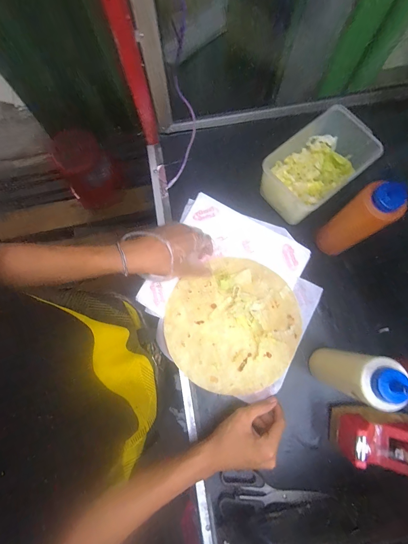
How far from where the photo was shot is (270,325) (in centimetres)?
49.9

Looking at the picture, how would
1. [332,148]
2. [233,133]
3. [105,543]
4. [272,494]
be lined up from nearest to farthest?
[105,543] < [272,494] < [332,148] < [233,133]

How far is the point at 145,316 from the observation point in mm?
506

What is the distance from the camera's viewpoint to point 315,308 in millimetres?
511

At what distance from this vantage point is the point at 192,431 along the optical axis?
0.472m

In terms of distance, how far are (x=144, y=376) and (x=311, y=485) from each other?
340 mm

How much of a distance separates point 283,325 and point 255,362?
0.278 feet

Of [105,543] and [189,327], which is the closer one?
[105,543]

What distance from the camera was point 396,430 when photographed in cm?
40.8

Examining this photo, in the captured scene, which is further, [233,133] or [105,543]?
[233,133]

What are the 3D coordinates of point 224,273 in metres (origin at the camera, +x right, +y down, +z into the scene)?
(0.040, 0.002, 0.521)

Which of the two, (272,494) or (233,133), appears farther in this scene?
(233,133)

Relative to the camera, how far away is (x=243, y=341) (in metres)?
0.497

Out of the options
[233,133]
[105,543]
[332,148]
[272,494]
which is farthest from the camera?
[233,133]

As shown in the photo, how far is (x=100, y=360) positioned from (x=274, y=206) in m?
0.421

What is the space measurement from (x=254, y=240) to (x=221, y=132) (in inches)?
10.58

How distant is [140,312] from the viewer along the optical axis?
0.502 metres

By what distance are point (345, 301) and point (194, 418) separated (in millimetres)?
368

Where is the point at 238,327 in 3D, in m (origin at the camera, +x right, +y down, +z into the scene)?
(0.065, 0.105, 0.503)

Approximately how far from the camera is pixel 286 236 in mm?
551

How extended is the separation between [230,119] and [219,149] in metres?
0.066

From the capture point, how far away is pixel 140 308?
0.501 m

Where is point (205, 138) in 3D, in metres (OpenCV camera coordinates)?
(0.002, -0.305, 0.611)
